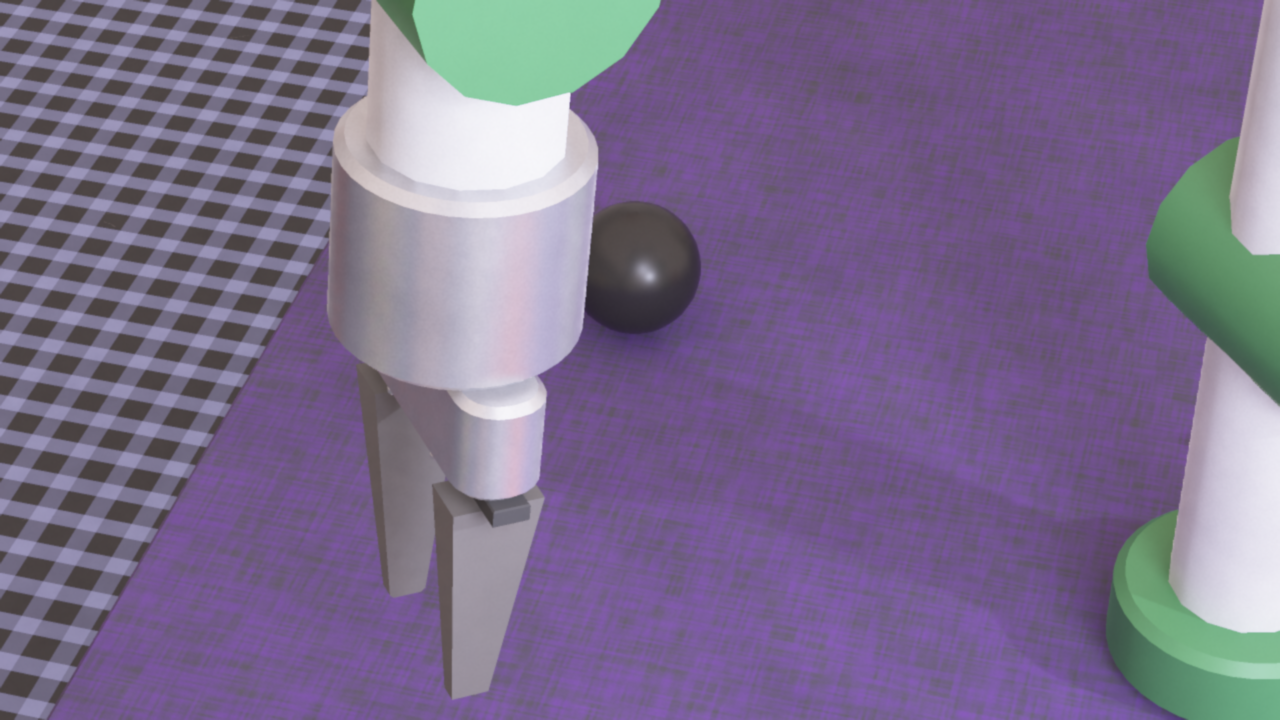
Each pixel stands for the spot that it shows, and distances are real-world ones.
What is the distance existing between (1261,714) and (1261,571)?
56 mm

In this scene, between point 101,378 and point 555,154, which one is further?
point 101,378

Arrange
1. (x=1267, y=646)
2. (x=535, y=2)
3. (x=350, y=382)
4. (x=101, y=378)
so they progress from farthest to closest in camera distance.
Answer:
(x=101, y=378)
(x=350, y=382)
(x=1267, y=646)
(x=535, y=2)

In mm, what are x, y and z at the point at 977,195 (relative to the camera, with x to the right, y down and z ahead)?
(154, -75, 1387)

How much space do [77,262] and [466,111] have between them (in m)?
1.823

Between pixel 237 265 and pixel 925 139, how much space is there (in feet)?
4.104

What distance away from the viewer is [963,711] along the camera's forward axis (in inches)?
44.49

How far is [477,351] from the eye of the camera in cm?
84.4

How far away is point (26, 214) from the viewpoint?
263.3cm

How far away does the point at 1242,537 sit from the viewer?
1.088 meters

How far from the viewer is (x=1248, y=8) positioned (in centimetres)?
151.5

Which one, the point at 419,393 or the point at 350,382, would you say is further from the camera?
the point at 350,382

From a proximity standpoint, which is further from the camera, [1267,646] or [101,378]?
[101,378]

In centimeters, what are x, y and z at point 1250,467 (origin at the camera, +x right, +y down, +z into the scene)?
(21.5, 3.8, 106.8)

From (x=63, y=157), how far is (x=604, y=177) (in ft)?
4.592

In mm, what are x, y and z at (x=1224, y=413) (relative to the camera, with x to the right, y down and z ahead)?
(205, 19, 1064)

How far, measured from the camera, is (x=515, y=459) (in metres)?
0.860

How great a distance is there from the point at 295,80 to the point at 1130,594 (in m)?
1.778

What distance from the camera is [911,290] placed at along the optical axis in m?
1.331

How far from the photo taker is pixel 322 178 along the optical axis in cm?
267.9

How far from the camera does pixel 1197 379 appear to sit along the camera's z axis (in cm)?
128.5

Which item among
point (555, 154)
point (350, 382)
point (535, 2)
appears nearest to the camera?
point (535, 2)

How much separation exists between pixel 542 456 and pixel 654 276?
0.091 meters
